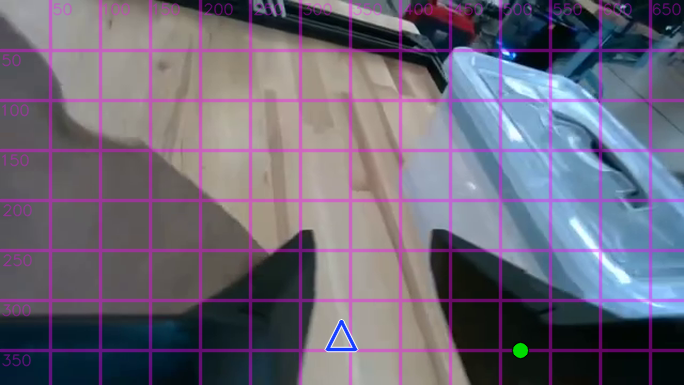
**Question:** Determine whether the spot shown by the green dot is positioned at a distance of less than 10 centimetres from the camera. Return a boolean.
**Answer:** true

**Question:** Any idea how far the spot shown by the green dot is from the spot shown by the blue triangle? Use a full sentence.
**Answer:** Taking depth into account, the spot shown by the green dot and the spot shown by the blue triangle are 23.4 centimetres apart.

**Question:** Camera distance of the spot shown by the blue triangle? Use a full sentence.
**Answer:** The depth of the spot shown by the blue triangle is 27.6 centimetres.

